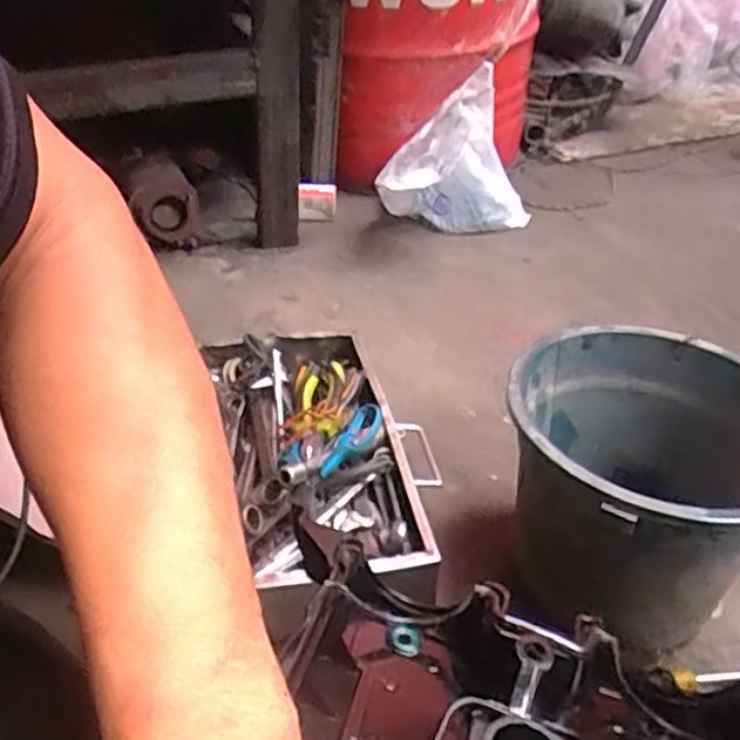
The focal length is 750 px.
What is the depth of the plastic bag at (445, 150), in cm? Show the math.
Edge pixels: (482, 63), (481, 233)
Physical size ~ 31.6 cm
Apparent size = sqrt((482 - 481)**2 + (233 - 63)**2) = 170 px
Distance from the camera = focal length * physical size / apparent size = 750 * 31.6 / 170 = 139.4 cm
